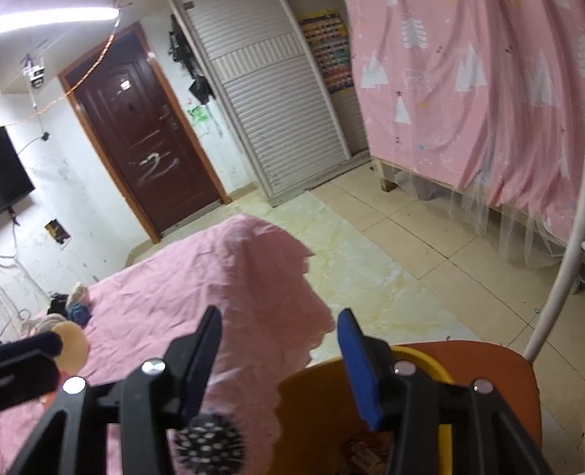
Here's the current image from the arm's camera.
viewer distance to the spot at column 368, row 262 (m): 1.3
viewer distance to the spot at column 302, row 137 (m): 2.0
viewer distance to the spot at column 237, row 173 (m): 2.6
